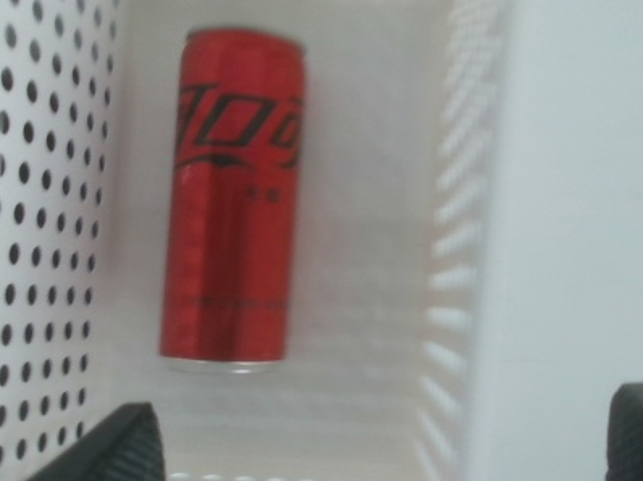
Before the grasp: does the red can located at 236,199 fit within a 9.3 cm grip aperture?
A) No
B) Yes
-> B) Yes
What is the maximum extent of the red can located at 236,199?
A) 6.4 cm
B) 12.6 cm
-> B) 12.6 cm
